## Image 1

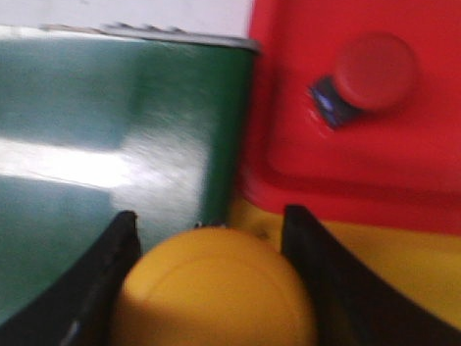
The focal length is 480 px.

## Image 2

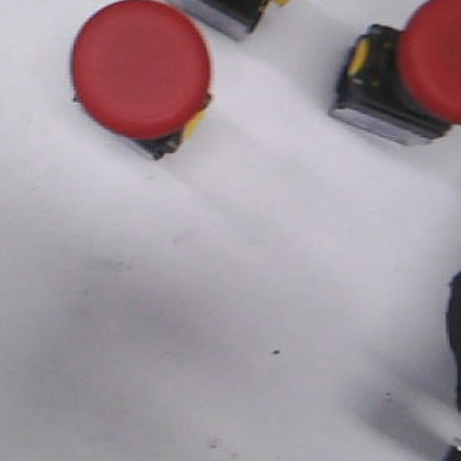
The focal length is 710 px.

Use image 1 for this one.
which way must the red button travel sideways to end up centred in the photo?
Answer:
left
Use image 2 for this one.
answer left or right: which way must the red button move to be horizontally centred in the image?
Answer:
right
